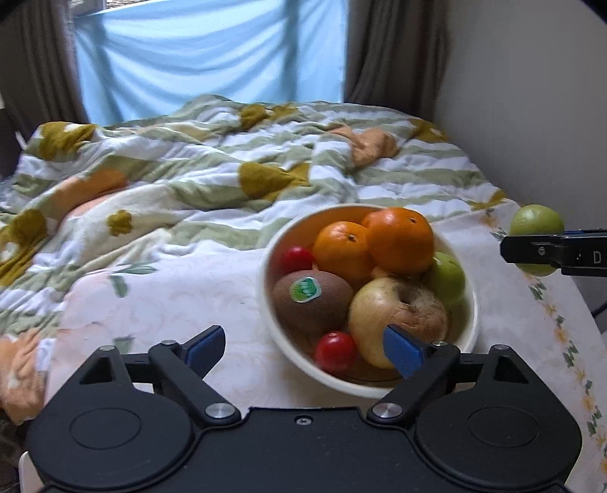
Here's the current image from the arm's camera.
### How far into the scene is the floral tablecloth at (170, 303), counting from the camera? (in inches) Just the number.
9.6

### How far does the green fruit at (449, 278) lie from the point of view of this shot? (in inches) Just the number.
8.2

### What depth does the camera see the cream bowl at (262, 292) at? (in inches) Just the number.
8.6

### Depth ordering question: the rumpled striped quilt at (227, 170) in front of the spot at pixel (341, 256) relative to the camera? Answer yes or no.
no

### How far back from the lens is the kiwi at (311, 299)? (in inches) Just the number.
7.9

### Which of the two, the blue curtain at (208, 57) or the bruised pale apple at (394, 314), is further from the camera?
blue curtain

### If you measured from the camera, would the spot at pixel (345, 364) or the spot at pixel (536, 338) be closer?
spot at pixel (345, 364)

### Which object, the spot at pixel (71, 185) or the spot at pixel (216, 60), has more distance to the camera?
spot at pixel (216, 60)

